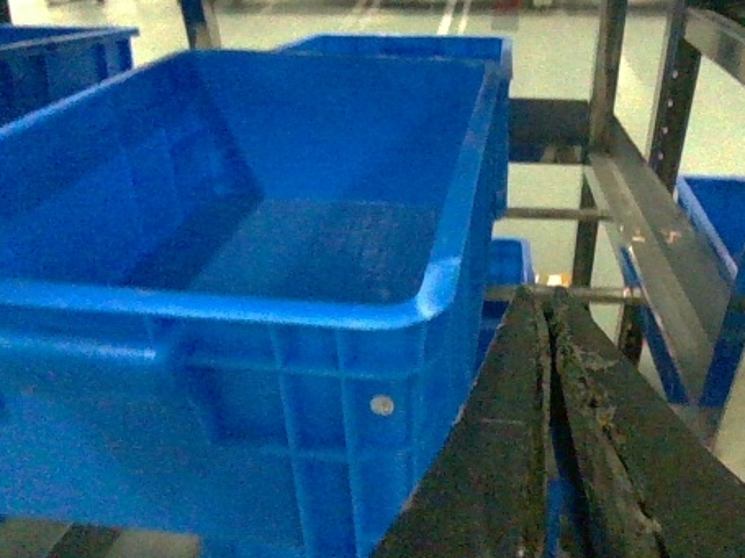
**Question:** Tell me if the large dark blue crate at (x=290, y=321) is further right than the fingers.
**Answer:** nope

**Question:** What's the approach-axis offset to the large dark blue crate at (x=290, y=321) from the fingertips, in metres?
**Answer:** 0.116 m.

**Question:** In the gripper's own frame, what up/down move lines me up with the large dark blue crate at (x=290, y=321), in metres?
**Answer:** 0.087 m down.

